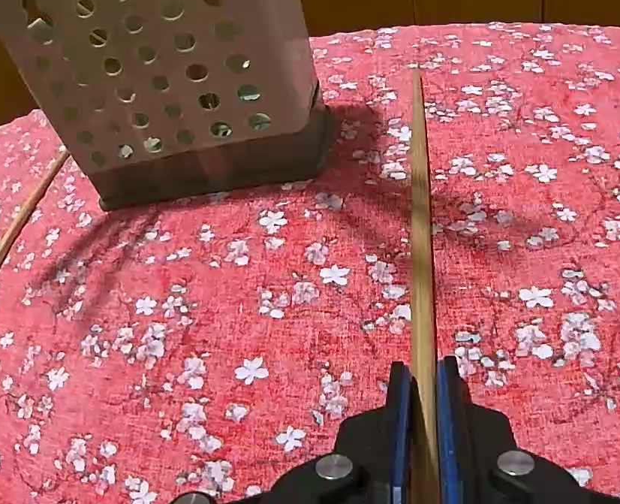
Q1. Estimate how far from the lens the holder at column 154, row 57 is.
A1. Maybe 0.168 m.

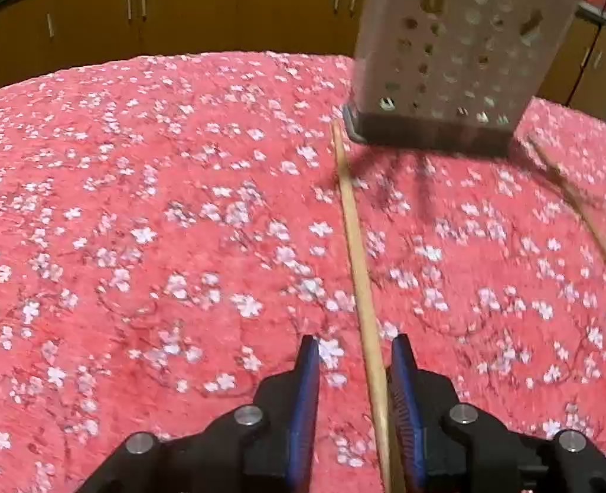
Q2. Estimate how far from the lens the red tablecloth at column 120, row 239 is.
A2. Maybe 0.173 m.

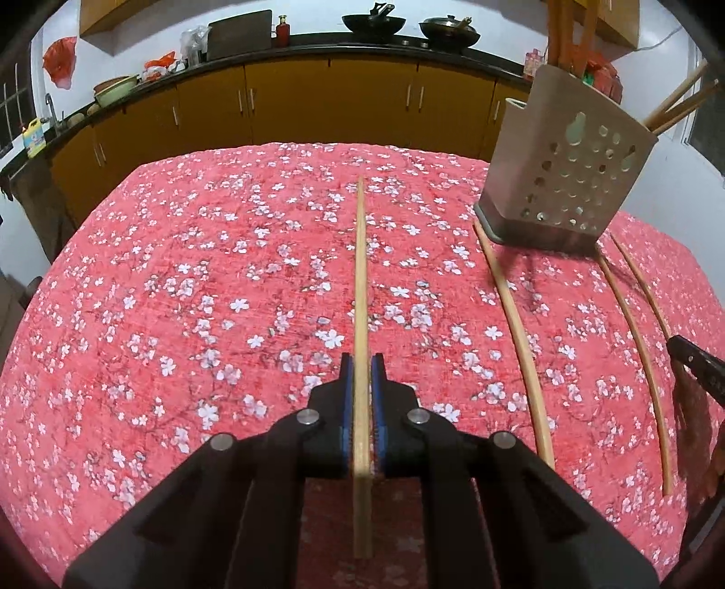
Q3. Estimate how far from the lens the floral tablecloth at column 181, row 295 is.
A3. Maybe 0.151 m.

